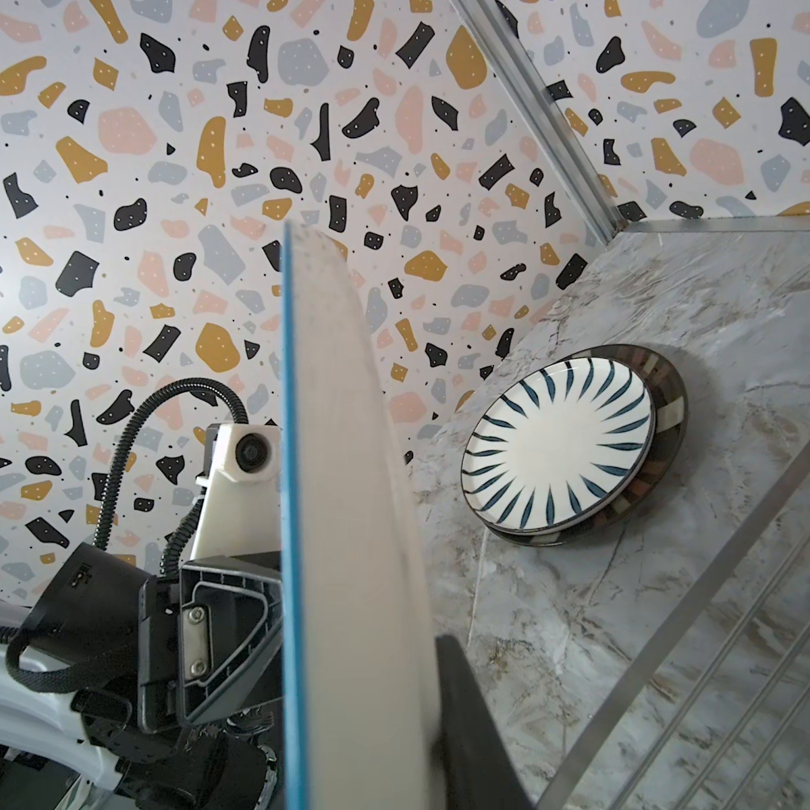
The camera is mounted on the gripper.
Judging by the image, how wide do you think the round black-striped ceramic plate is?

Best guess: 7.7 inches.

